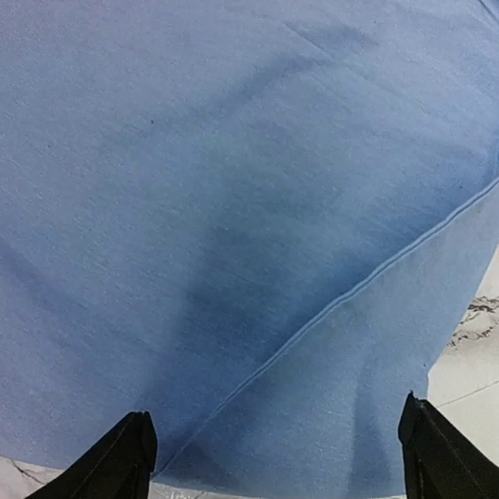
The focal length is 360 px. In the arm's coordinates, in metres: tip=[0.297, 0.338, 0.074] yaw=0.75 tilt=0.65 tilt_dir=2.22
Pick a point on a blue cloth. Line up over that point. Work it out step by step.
Blue cloth: pixel (223, 214)
Where the gripper would land: (260, 393)
Gap right in the picture: about -0.016 m
Gap up in the picture: about 0.080 m
Picture right, in the arm's axes = (cos(yaw), sin(yaw)) = (cos(0.75), sin(0.75)) = (0.732, 0.682)
Picture up, in the arm's axes = (-sin(yaw), cos(yaw)) = (-0.682, 0.732)
Move = gap right * picture right + gap up * picture up = -0.016 * (0.732, 0.682) + 0.080 * (-0.682, 0.732) = (-0.066, 0.048) m
Target = tip + move = (0.297, 0.338) + (-0.066, 0.048) = (0.231, 0.386) m
Distance to move = sqrt((-0.066)^2 + 0.048^2) = 0.082 m
Lined up before moving (within 0.02 m)? 0.082 >= 0.02, so no
